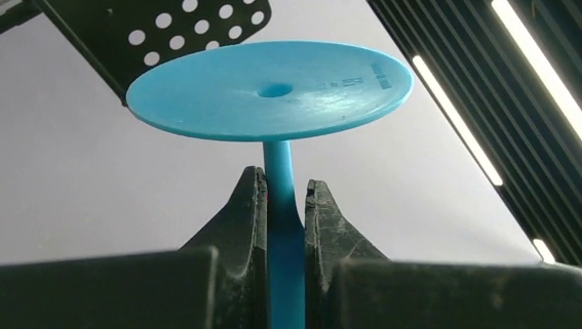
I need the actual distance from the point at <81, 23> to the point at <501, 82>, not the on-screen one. 2.82 m
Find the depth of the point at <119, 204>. 0.84 m
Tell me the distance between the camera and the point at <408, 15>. 3.38 m
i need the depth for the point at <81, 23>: 0.54 m
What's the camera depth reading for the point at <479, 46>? 2.81 m
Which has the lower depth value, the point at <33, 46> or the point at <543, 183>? The point at <33, 46>
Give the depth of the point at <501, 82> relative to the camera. 2.81 m
